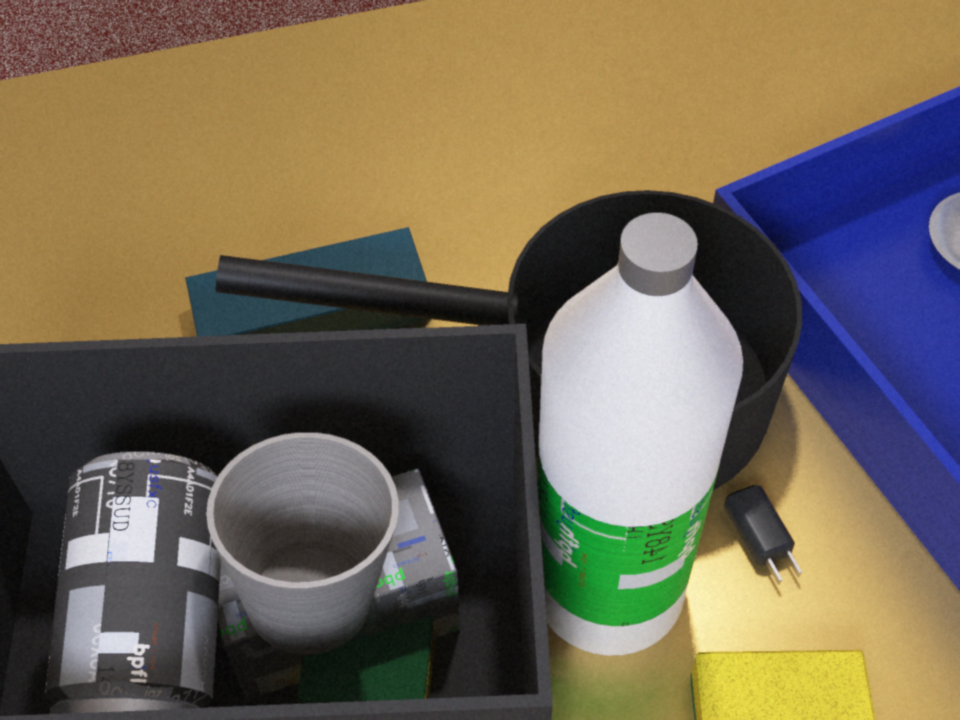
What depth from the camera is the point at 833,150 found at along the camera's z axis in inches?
35.01

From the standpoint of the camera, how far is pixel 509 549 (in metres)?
0.808

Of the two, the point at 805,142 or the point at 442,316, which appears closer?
the point at 442,316

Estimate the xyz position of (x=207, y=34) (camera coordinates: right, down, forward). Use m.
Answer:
(-0.442, -0.528, 2.230)

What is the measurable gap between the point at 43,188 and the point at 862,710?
2.128 feet

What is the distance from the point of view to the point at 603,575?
69.2cm

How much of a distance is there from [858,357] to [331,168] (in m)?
0.400

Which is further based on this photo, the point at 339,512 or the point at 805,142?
the point at 805,142

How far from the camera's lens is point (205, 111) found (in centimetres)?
101.9

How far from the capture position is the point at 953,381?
871 millimetres

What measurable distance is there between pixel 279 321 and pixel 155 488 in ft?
0.725

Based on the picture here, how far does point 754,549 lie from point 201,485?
32.1 centimetres

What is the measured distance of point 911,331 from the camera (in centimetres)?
89.3

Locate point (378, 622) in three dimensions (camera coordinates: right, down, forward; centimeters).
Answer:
(-5.4, 14.0, 73.5)

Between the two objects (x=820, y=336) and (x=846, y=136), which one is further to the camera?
(x=846, y=136)

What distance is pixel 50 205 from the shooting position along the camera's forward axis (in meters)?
0.969

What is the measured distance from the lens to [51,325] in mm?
909
